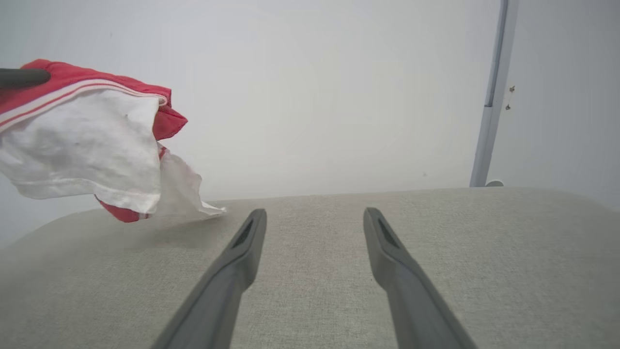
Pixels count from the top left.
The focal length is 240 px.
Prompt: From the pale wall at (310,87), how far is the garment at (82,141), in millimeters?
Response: Just about 373 millimeters.

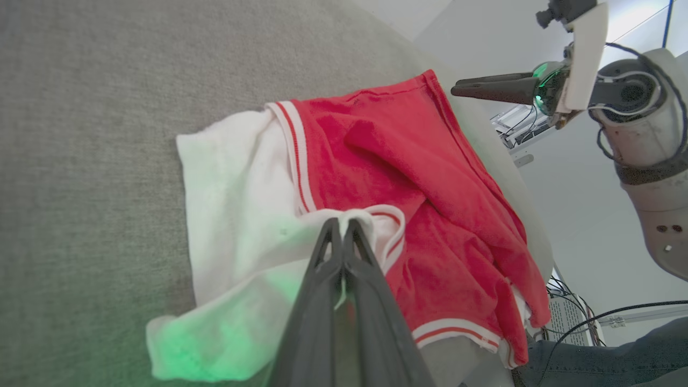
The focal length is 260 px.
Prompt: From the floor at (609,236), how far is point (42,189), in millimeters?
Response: Just about 1488 millimeters.

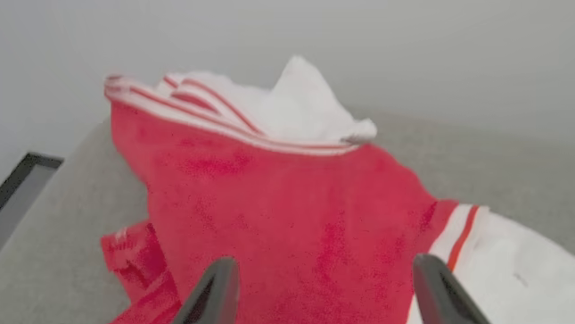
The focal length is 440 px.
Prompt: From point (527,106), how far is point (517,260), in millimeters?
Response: Just about 201 millimeters.

